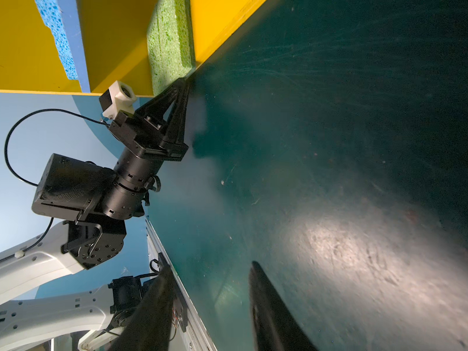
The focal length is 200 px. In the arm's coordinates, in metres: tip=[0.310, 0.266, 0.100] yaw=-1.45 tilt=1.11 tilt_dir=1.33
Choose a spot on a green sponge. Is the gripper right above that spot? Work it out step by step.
Green sponge: pixel (169, 31)
Where the gripper would land: (320, 229)
Offset right in the image ≈ -0.193 m
Offset up in the image ≈ 0.187 m
Image right, in the arm's axes = (cos(yaw), sin(yaw)) = (cos(-1.45), sin(-1.45)) = (0.121, -0.993)
Image up, in the arm's axes = (-sin(yaw), cos(yaw)) = (0.993, 0.121)
Move = offset right · image right + offset up · image up = -0.193 · (0.121, -0.993) + 0.187 · (0.993, 0.121) = (0.162, 0.214) m
Goal = tip + move = (0.310, 0.266) + (0.162, 0.214) = (0.472, 0.480) m
Distance to move = √(0.162² + 0.214²) = 0.268 m
Lined up (within 0.02 m)? 0.268 ≥ 0.02, so no
